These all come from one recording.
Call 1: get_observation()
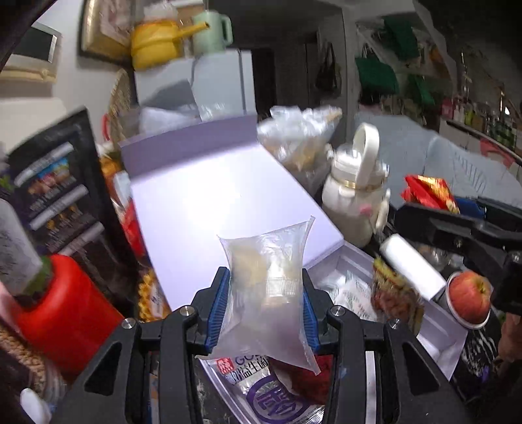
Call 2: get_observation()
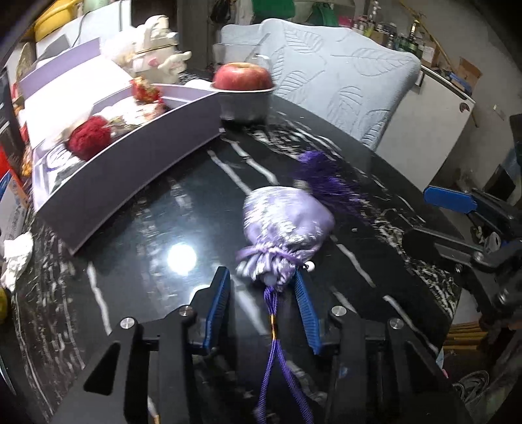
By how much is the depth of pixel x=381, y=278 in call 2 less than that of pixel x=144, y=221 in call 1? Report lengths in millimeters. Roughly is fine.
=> 78
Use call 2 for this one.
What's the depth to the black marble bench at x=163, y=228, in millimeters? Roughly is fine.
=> 147
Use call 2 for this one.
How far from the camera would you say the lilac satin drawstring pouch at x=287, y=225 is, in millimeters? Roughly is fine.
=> 119
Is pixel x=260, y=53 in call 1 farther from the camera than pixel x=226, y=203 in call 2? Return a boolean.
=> true
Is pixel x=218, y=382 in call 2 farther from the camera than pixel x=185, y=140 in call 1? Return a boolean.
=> false
